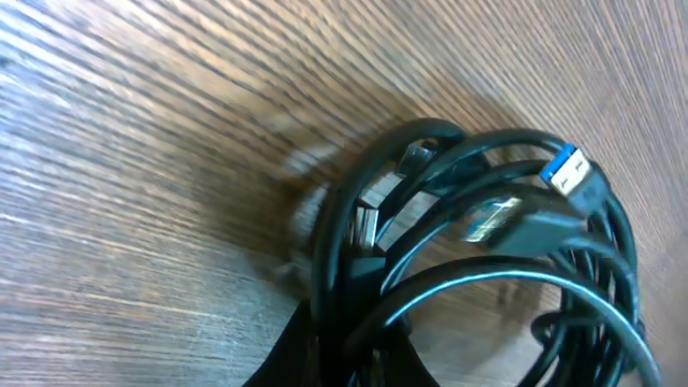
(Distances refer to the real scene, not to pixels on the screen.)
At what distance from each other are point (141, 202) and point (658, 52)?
0.708 feet

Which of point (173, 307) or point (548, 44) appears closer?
point (173, 307)

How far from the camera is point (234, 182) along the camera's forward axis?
0.090 m

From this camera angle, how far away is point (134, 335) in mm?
93

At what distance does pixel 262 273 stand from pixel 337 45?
6.7cm

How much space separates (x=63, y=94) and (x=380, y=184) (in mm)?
80

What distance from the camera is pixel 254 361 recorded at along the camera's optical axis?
116 millimetres

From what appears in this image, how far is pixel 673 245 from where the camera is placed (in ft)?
0.891

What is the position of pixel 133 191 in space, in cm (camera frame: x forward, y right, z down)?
(7.9, -4.8, -0.1)

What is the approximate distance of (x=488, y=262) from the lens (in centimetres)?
8.8

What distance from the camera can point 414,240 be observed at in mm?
94

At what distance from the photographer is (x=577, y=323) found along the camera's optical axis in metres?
0.133

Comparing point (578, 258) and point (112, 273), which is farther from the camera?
point (578, 258)

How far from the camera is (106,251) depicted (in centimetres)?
8.2

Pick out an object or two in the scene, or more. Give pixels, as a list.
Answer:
- coils [484, 247]

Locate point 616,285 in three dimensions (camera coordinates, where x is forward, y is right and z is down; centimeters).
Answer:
(12.6, 9.9, 3.3)

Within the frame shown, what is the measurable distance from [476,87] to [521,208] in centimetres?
4.4
